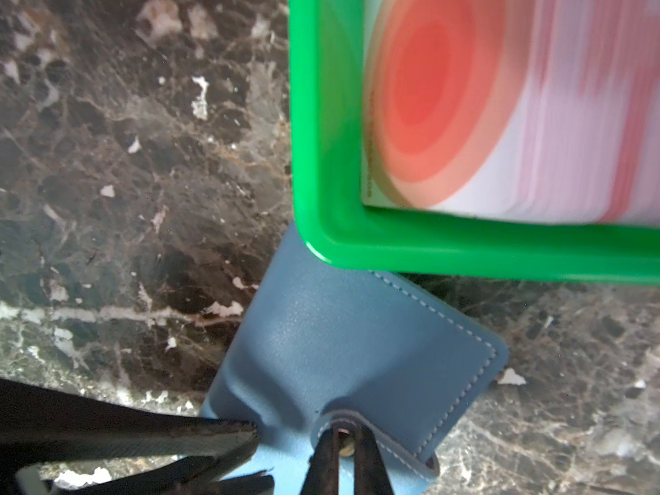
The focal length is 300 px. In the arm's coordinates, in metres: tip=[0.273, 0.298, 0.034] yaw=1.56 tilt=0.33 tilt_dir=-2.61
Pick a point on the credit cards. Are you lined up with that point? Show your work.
Credit cards: pixel (544, 110)
Where the gripper would land: (344, 442)
Gap right in the picture ≈ 0.036 m
Gap up in the picture ≈ 0.081 m
Picture right, in the arm's axes = (cos(yaw), sin(yaw)) = (cos(1.56), sin(1.56)) = (0.011, 1.000)
Picture up, in the arm's axes = (-sin(yaw), cos(yaw)) = (-1.000, 0.011)
Move = gap right * picture right + gap up * picture up = 0.036 * (0.011, 1.000) + 0.081 * (-1.000, 0.011) = (-0.081, 0.037) m
Goal = tip + move = (0.273, 0.298) + (-0.081, 0.037) = (0.192, 0.335) m
Distance to move = sqrt((-0.081)^2 + 0.037^2) = 0.089 m
Lined up (within 0.02 m)? 0.089 >= 0.02, so no
